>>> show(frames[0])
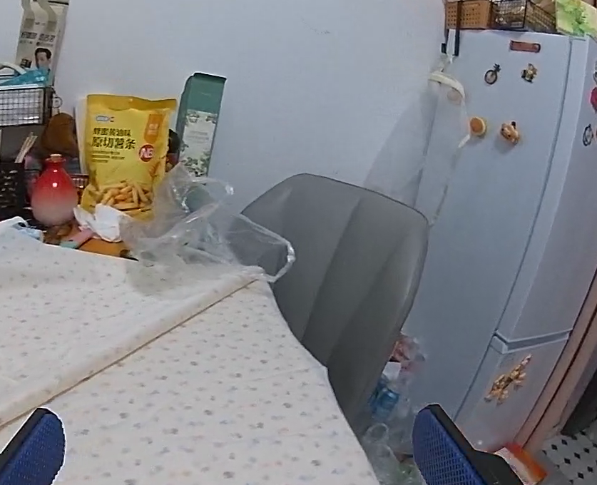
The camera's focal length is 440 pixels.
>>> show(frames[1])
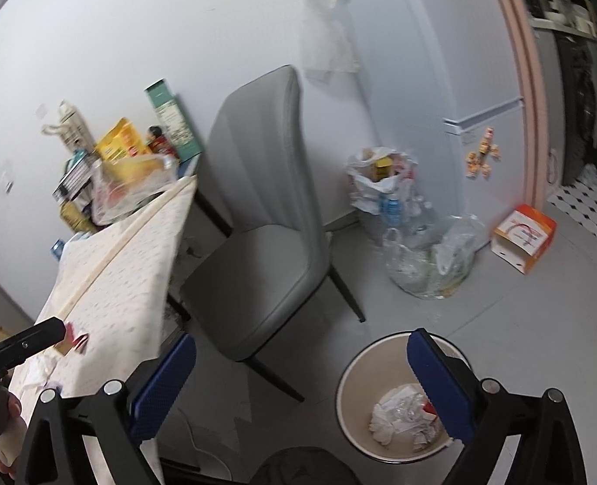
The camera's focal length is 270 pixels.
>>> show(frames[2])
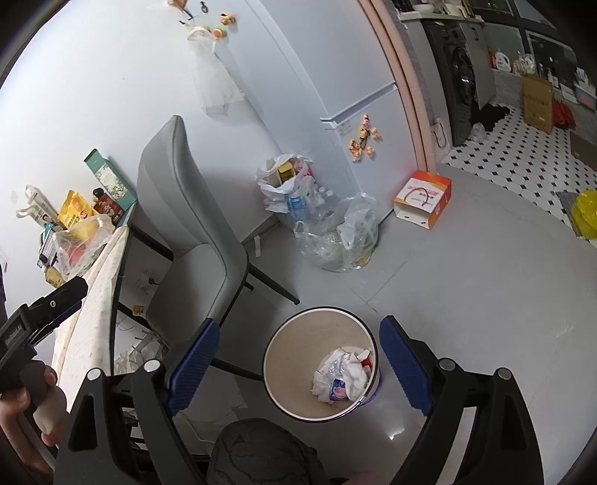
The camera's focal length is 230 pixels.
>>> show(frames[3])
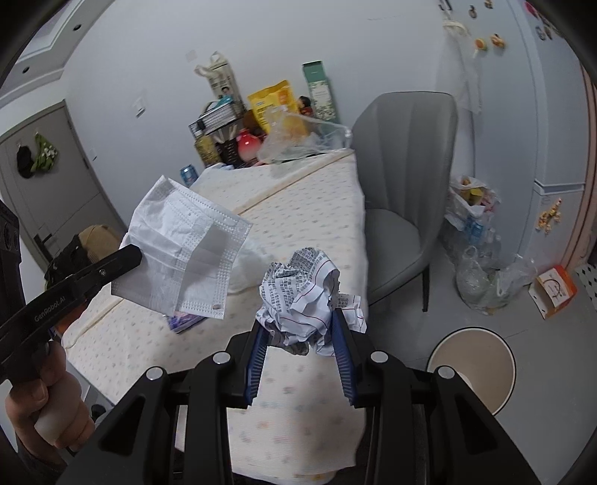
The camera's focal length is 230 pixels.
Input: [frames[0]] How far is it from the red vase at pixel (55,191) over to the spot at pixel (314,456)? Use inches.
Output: 28.5 in
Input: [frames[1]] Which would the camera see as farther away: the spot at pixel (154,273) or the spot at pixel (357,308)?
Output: The spot at pixel (357,308)
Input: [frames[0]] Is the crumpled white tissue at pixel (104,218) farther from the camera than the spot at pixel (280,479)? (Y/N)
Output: Y
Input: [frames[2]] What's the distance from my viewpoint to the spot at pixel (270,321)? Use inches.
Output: 40.6 in
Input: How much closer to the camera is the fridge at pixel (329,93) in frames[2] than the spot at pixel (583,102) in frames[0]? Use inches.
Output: 11.4 in
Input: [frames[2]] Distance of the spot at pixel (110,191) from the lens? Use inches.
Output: 30.1 in
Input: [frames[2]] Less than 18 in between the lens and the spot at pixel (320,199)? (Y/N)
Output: N
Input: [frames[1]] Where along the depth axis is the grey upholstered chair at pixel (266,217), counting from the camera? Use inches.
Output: 35.3 in
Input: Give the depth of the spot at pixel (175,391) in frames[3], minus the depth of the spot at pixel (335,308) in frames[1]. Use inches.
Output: -40.0 in
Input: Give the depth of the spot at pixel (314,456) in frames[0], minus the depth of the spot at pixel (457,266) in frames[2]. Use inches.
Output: -14.4 in
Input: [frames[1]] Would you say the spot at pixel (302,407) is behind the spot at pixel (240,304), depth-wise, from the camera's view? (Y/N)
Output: Y
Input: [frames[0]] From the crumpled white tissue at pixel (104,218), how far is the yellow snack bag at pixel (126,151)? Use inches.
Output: 6.0 in
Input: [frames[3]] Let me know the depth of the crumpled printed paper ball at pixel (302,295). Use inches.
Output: 4.3 in
